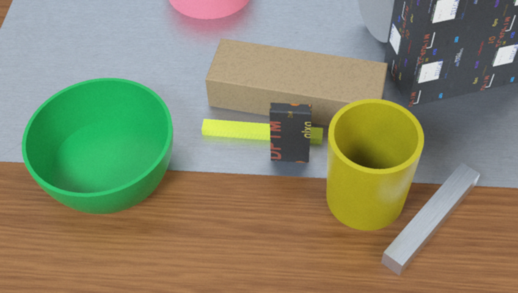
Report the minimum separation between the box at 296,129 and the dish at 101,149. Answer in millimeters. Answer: 61
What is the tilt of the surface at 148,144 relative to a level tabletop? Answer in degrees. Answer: 0
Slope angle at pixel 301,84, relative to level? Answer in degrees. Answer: 0
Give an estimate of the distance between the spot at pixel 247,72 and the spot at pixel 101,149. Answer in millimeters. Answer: 111
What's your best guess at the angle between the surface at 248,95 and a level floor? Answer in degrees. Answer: 90
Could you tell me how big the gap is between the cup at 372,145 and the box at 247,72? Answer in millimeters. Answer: 26
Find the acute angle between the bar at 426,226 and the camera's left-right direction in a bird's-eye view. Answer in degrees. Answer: 48
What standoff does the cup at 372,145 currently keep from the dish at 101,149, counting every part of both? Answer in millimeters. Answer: 97
